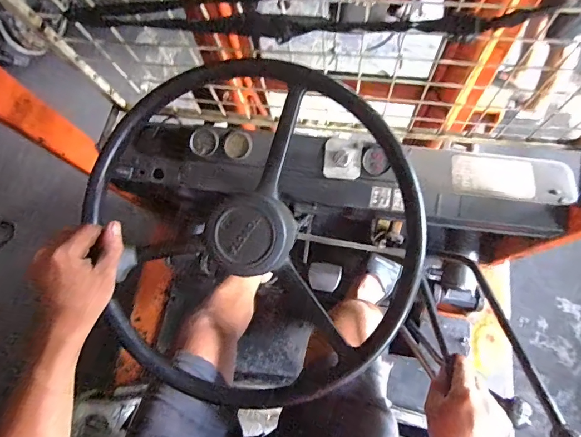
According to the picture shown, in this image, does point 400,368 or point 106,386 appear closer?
point 106,386

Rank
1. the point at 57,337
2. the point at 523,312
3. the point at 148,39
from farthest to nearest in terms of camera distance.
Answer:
1. the point at 523,312
2. the point at 148,39
3. the point at 57,337

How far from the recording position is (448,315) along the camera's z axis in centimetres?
104.6

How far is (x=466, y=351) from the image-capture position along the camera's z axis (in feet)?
3.287

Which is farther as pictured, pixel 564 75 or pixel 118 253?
pixel 564 75

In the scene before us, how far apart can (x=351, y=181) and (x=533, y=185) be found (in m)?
0.332

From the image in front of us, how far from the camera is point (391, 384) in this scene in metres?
1.001

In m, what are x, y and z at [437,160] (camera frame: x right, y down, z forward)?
(0.288, -0.113, 0.768)

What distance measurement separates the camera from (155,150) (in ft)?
2.534

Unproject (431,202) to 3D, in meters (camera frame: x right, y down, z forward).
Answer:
(0.263, -0.031, 0.729)

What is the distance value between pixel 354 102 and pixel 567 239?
0.530m

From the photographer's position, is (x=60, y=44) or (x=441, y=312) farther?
(x=441, y=312)

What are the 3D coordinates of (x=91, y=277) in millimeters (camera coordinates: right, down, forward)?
(-198, 58, 390)

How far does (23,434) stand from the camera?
1.164ft

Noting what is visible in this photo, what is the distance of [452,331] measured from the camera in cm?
102.7

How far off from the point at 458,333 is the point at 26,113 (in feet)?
3.431

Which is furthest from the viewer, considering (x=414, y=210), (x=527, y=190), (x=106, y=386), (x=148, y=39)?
(x=106, y=386)

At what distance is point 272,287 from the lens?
107.4cm

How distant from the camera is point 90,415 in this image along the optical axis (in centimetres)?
81.4

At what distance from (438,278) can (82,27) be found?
0.924 m

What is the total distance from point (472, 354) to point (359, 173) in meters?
0.604

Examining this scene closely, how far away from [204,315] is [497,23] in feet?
1.937

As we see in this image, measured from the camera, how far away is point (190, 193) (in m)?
0.788
